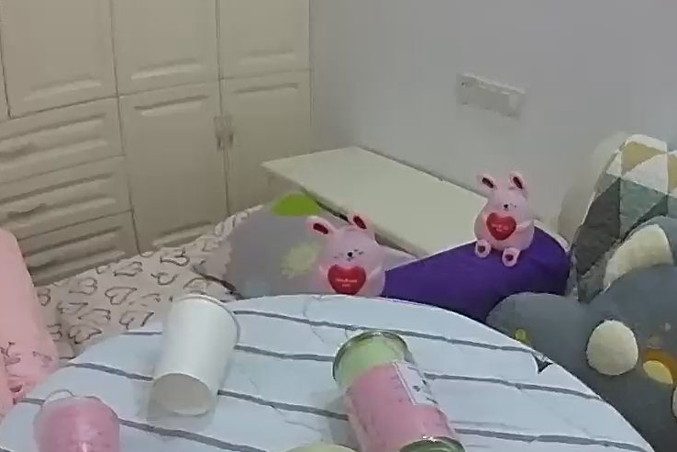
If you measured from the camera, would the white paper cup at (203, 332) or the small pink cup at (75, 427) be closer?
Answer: The small pink cup.
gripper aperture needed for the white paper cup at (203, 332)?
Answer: Around 0.060m.
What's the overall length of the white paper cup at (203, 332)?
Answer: Around 0.106m.
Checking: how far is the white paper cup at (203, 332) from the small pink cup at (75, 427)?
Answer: Around 0.142m.
